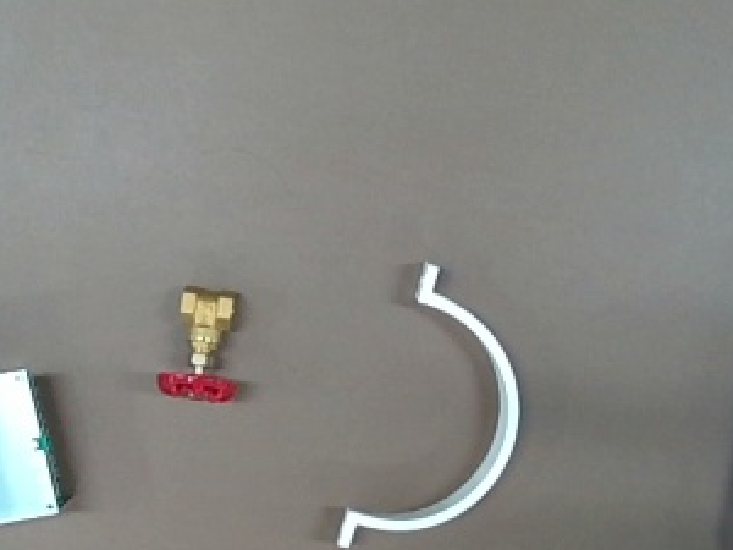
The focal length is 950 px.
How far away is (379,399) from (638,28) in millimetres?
295

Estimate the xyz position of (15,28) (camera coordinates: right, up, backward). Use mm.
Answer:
(-231, 162, -622)

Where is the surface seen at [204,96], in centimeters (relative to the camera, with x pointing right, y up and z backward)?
(-10.8, 11.6, -63.2)

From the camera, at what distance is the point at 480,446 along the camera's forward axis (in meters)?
0.651

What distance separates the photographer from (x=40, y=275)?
62.7 cm

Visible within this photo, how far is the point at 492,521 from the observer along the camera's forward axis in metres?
0.653

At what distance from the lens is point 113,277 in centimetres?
63.1

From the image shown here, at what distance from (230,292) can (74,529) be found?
7.87 inches

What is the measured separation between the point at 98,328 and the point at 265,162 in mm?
158

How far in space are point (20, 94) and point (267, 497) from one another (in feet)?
1.043

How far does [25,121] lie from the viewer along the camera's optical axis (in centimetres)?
62.4

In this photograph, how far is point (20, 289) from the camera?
626mm

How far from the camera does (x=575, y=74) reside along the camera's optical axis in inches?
25.48

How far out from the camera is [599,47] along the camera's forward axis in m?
0.648

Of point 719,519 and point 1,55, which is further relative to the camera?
point 719,519

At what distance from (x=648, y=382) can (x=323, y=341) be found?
222 millimetres

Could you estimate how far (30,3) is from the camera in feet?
2.040

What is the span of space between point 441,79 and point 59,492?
37.1 cm

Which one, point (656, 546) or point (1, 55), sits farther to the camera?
point (656, 546)

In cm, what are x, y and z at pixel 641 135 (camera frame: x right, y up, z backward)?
(17.8, 8.9, -65.2)
